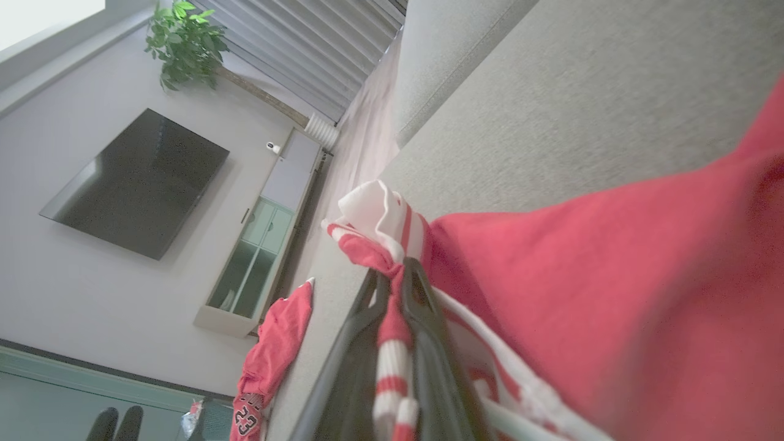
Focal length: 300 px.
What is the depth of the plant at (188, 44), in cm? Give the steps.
Actual size: about 73.9 cm
Edge pixels: (145, 47), (224, 42)
Size in the image = sqrt((224 - 145)^2 + (47 - 42)^2) = 79 px
Depth = focal length * actual size / size in the image = 300 * 73.9 / 79 = 280.6 cm
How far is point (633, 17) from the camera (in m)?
0.161
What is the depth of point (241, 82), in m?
3.205
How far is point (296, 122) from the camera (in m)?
3.472
